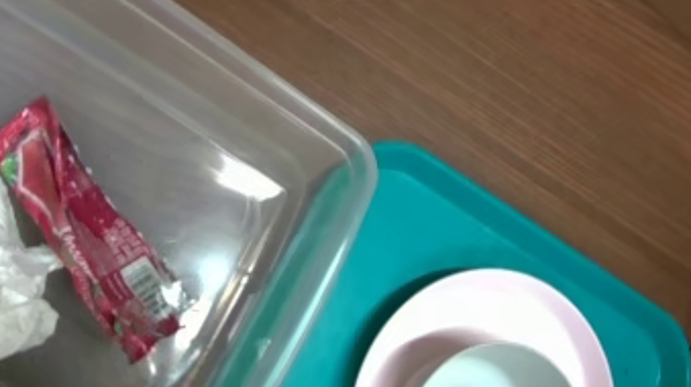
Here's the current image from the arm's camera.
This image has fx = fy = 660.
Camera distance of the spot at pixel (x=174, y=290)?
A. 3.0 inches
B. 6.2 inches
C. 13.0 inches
C
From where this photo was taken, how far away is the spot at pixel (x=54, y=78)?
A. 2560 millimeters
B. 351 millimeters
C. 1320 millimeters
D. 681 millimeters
B
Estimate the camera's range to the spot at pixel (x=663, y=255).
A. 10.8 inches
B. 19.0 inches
B
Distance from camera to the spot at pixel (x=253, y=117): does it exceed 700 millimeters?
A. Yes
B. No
B
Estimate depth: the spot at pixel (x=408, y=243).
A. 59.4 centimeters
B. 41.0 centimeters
B
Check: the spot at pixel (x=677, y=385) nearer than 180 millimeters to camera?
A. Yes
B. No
B
